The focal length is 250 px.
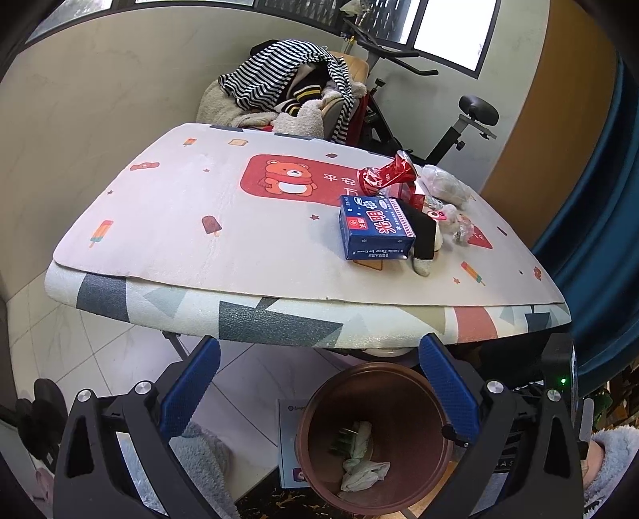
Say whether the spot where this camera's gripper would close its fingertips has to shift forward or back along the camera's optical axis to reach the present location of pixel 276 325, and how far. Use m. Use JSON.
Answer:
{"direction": "forward", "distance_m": 0.092}

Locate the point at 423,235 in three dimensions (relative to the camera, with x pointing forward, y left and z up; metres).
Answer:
(0.312, -0.145, 0.040)

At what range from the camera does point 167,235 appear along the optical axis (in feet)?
0.850

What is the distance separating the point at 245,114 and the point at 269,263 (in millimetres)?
827

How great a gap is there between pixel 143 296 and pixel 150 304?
13 millimetres

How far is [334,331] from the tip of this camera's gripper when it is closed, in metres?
0.107

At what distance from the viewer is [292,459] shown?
1.441 ft

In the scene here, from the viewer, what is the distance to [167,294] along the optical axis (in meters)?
0.211

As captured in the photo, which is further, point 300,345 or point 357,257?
point 357,257

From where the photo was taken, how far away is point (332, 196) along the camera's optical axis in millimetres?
400

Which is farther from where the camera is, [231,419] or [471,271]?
[231,419]

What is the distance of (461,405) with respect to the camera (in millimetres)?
65

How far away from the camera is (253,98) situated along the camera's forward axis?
77.2 cm

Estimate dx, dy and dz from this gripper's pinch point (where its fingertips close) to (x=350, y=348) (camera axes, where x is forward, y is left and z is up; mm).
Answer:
(103, -32, -48)

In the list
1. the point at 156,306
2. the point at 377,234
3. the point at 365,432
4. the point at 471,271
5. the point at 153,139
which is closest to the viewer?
the point at 156,306

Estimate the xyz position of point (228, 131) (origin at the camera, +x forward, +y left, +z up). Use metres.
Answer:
(0.544, 0.233, 0.348)

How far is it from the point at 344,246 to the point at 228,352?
0.550 metres

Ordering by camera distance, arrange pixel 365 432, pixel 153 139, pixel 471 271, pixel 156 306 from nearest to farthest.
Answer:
pixel 156 306, pixel 471 271, pixel 365 432, pixel 153 139

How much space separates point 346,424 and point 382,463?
140 millimetres

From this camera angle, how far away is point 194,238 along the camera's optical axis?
0.265 metres

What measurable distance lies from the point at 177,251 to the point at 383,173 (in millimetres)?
345

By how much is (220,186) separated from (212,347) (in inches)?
12.50

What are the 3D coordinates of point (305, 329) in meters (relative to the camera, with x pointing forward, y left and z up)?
(0.227, 0.012, -0.061)

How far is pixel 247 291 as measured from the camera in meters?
0.234

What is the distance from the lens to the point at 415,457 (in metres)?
0.331

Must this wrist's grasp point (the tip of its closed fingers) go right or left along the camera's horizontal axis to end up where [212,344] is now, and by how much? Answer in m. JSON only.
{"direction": "left", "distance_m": 0.048}

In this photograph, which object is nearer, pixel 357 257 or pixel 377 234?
pixel 377 234
